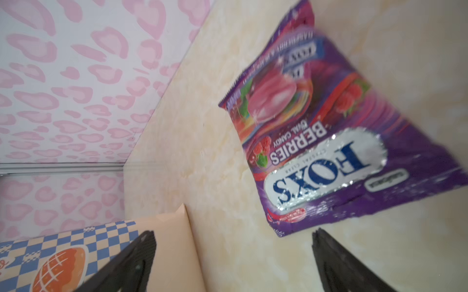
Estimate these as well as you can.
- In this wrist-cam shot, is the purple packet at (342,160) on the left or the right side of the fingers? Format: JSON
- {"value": "right"}
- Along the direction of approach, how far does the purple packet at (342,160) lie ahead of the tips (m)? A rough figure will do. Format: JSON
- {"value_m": 0.04}
